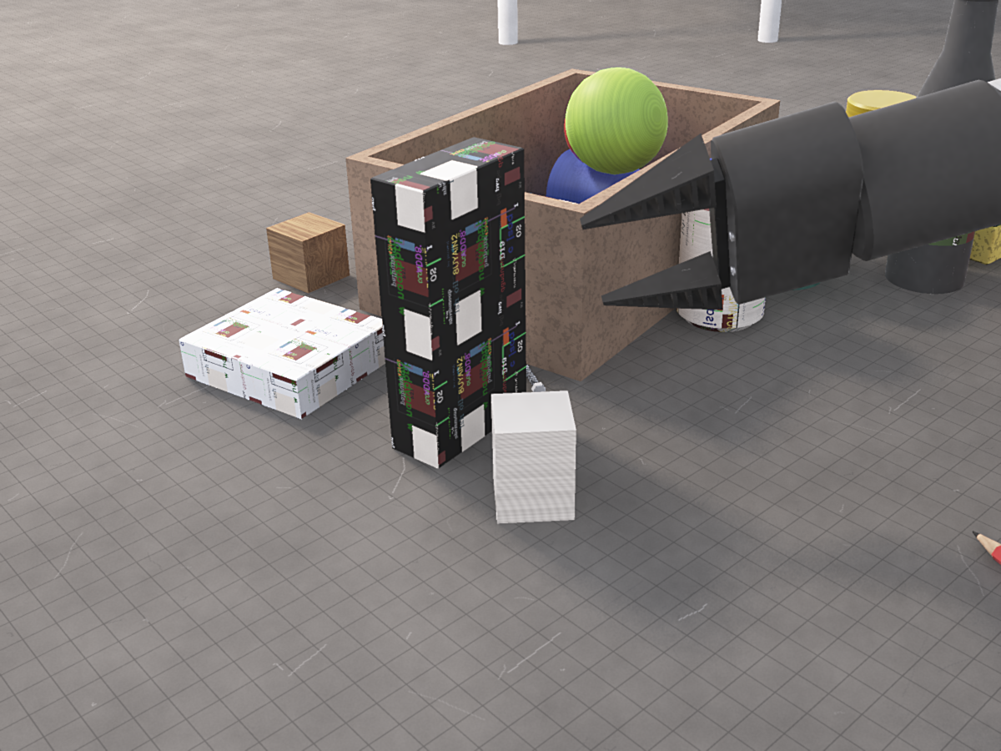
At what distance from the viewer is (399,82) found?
1.428 m

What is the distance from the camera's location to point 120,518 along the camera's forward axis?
610mm

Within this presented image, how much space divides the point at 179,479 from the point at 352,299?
0.253 m

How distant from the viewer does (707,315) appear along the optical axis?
0.782 meters

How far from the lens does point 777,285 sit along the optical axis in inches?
22.25

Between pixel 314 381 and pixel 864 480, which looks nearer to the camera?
pixel 864 480

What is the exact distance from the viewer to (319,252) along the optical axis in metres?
0.859

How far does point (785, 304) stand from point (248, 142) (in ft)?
2.165

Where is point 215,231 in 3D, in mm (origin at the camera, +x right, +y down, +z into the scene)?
(-257, -130, 983)

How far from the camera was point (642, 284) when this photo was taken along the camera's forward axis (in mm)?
584

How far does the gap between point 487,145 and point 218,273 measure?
1.184 ft

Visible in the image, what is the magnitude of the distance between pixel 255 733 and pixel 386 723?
0.057 metres

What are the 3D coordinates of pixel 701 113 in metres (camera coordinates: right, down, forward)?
(0.169, -0.220, 0.919)

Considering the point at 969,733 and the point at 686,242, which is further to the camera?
the point at 686,242

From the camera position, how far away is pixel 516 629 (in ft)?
1.724

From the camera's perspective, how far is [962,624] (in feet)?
1.714

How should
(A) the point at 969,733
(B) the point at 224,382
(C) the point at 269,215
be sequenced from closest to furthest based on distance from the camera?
(A) the point at 969,733
(B) the point at 224,382
(C) the point at 269,215

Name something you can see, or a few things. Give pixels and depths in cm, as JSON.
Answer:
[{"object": "block", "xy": [533, 456], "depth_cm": 57.9}, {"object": "box", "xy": [451, 293], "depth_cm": 60.5}]
